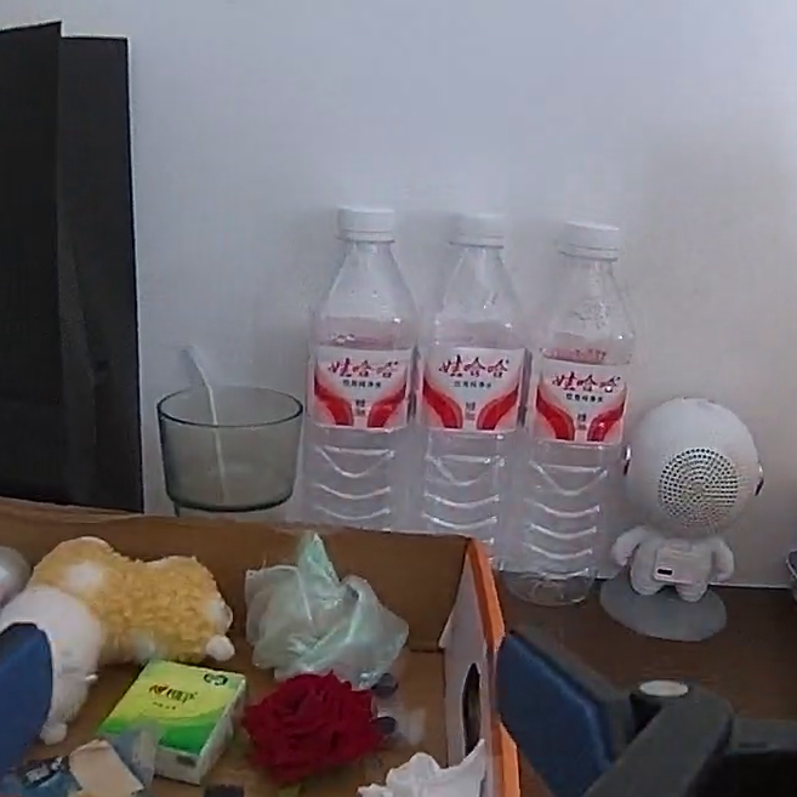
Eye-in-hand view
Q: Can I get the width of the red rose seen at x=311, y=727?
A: 5.6 centimetres or so.
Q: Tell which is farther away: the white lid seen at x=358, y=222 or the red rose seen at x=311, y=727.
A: The white lid, I'd say.
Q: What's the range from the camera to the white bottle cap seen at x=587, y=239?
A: Approximately 47.0 centimetres.
